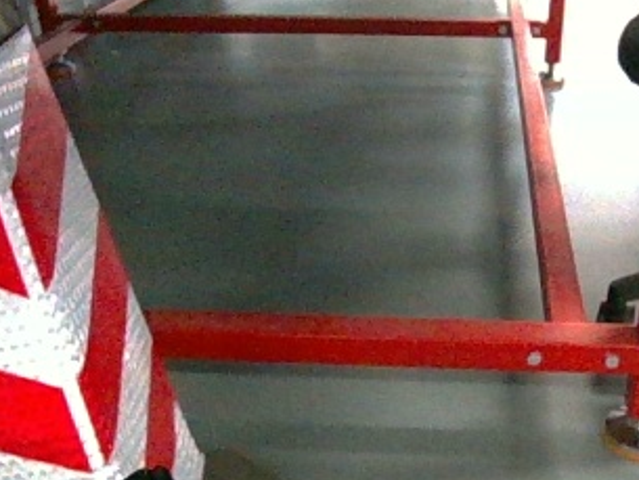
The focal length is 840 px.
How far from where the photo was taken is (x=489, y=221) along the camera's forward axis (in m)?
1.426

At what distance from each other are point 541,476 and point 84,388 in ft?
1.728

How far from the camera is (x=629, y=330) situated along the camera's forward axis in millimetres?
861

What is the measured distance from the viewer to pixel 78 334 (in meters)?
0.569

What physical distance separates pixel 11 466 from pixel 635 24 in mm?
742

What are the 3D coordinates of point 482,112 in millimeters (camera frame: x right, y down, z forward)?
(375, -292, 1917)

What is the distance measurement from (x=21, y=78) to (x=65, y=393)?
19.8 centimetres

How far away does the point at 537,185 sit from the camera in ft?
3.961

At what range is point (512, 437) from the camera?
3.079 ft

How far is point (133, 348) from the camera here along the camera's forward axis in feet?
2.154

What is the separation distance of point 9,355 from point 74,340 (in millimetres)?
39

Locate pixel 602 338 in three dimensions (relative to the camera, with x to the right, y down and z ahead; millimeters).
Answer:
(297, 104, 853)

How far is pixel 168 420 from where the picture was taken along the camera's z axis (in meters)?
0.706

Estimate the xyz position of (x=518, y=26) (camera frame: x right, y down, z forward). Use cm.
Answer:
(48.3, -51.9, 203.4)

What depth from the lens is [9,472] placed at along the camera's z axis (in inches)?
22.71

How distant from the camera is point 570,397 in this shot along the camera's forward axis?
0.992 m
